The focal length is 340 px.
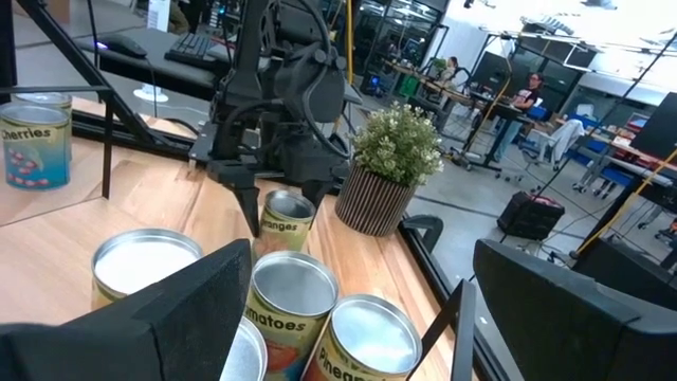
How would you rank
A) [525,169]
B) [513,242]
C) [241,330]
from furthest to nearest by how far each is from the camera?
1. [525,169]
2. [513,242]
3. [241,330]

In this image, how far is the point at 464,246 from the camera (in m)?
2.541

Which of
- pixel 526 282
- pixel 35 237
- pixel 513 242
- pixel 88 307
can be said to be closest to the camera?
pixel 526 282

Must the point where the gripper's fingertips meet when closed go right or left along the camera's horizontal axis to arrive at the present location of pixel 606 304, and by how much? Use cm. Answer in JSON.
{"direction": "right", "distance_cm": 4.1}

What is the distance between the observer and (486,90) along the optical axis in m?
3.923

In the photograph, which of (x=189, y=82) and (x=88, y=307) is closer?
(x=88, y=307)

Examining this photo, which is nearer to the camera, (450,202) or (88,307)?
(88,307)

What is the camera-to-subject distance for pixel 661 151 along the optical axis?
221.9cm

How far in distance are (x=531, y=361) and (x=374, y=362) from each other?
0.154 meters

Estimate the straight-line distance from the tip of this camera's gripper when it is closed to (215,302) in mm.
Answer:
50

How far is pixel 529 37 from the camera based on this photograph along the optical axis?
13.960 feet

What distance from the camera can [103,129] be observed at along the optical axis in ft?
2.006

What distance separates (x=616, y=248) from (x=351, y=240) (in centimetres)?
214.1

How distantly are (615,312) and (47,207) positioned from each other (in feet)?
1.776

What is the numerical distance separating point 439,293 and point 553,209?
118.38 inches

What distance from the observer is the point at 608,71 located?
4.101 m

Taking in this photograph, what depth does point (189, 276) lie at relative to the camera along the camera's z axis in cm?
7.6

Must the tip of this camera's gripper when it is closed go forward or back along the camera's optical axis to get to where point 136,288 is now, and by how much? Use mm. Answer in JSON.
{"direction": "forward", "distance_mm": 97}

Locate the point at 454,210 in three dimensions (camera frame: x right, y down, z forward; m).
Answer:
(1.063, 0.150, 3.065)

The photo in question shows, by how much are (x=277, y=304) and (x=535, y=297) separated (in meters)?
0.180

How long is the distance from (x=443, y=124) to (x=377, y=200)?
405.2cm

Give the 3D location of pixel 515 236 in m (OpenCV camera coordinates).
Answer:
(1.620, 0.389, 3.063)

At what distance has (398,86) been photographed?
4.558m

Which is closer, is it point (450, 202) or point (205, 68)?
point (205, 68)

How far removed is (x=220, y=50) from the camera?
1058 millimetres

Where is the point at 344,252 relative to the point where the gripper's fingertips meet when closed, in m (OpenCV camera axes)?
(0.003, 0.078, 0.447)

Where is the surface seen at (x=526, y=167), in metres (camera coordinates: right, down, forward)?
(2.493, -0.335, 4.449)
